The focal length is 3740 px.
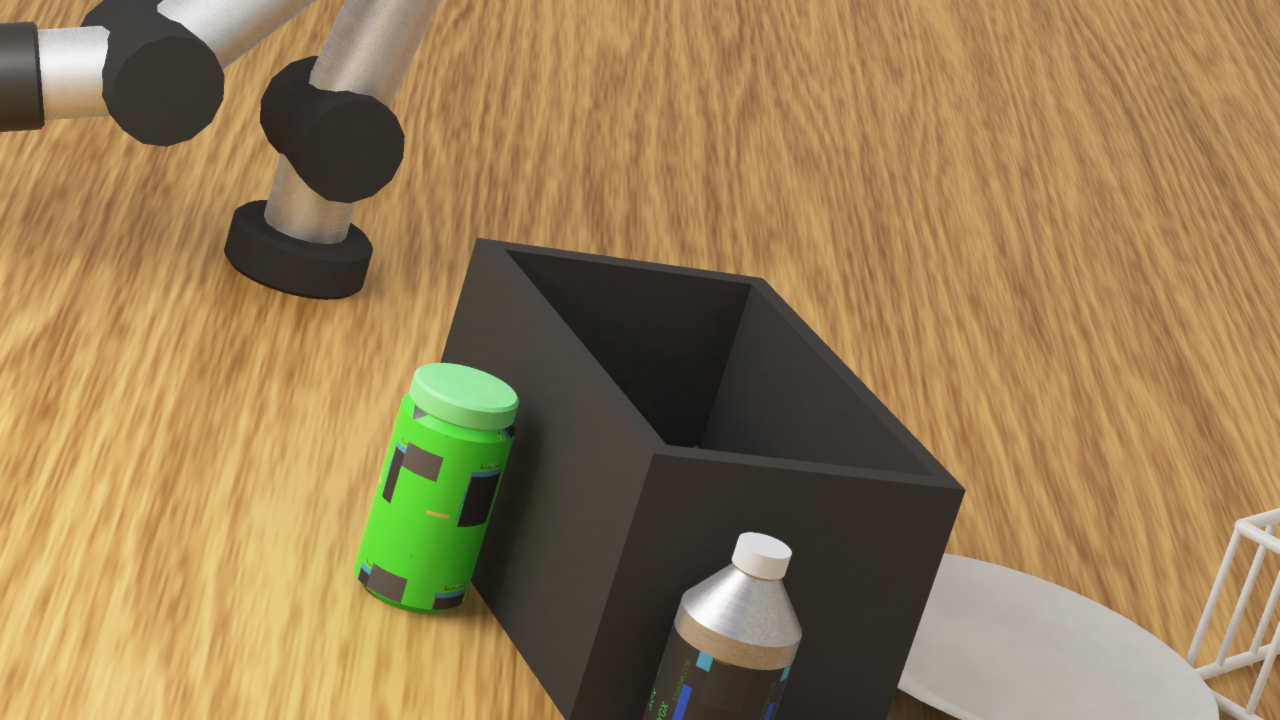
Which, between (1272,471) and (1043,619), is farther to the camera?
(1272,471)

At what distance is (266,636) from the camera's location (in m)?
2.09

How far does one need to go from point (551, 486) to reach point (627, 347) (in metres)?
0.21

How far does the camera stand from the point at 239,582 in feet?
7.04

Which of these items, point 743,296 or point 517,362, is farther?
point 743,296

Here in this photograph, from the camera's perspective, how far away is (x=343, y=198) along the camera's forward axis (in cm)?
258.7

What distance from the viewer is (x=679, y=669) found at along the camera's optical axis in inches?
80.22

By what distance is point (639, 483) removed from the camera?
2051mm

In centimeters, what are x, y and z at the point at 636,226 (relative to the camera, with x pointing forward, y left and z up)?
(296.5, 0.3, 10.6)

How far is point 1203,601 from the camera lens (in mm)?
2560

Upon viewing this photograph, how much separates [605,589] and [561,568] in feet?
0.20

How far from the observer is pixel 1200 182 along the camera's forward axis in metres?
3.60

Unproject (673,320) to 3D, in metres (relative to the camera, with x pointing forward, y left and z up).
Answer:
(2.351, -0.021, 0.025)

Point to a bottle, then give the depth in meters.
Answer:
[730, 641], 2.019 meters

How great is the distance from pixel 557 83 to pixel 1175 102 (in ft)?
2.82

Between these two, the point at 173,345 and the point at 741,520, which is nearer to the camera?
the point at 741,520

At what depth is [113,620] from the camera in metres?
2.05

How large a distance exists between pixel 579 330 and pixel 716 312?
0.302 ft
